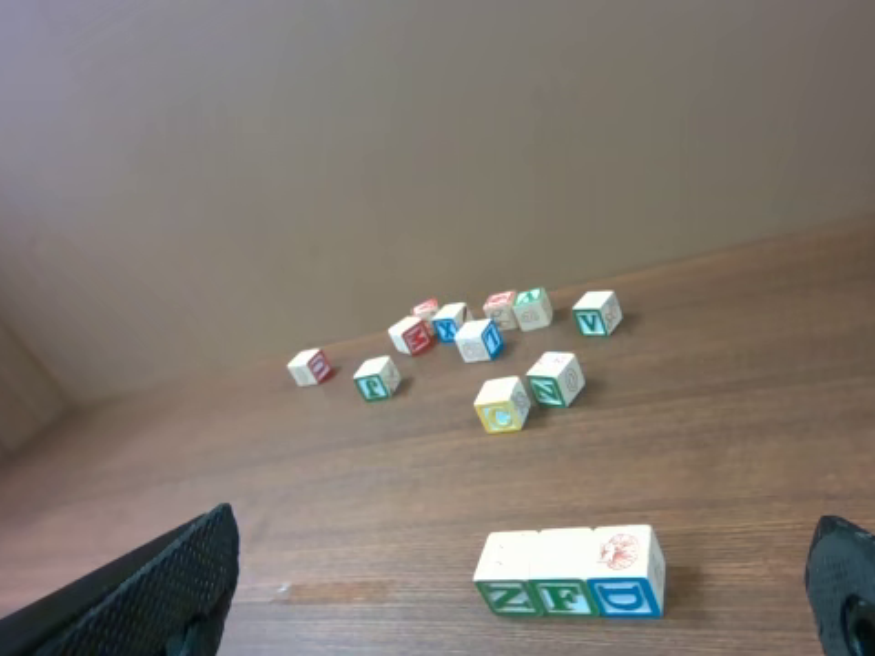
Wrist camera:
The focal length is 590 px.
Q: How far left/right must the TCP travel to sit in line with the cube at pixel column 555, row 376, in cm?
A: 2.2 centimeters right.
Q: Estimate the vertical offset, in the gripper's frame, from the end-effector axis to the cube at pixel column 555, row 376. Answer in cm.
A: 14.5 centimeters down.
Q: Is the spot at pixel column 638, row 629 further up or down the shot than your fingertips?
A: Down.
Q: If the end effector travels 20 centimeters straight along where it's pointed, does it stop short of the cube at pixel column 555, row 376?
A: Yes.
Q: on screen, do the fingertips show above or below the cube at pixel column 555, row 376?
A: Below.
